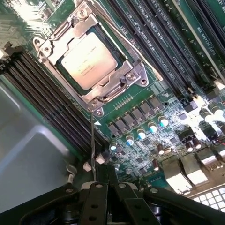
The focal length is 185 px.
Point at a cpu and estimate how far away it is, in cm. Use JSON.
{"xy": [88, 60], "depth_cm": 17.1}
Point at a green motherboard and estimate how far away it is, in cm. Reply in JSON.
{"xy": [167, 117], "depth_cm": 19.0}
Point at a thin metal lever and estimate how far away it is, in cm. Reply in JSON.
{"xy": [93, 141], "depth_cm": 21.0}
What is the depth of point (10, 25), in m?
0.178
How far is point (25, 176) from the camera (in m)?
0.165
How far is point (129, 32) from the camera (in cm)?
16.0
